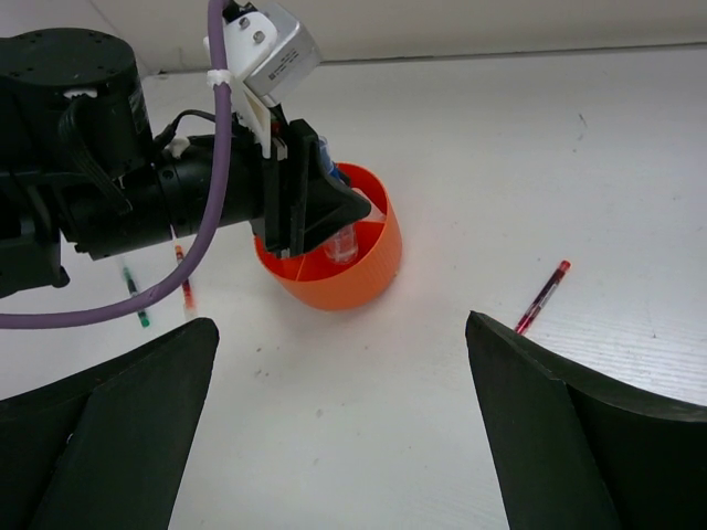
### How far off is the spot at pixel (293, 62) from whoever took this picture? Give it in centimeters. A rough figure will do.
23

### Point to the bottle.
(340, 245)

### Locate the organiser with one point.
(343, 282)

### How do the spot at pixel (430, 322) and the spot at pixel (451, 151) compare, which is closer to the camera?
spot at pixel (430, 322)

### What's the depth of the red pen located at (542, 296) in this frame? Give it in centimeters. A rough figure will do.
43

